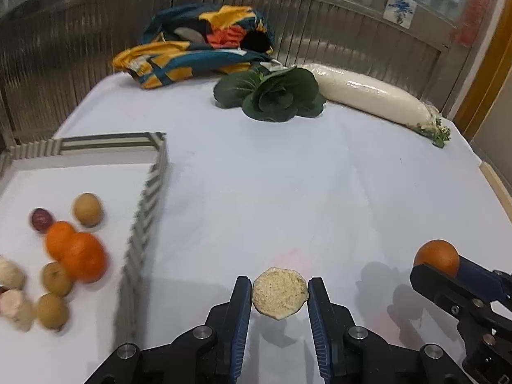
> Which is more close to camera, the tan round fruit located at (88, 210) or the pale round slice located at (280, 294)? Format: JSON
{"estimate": "pale round slice"}
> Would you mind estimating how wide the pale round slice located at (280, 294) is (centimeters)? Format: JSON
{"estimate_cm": 2.6}
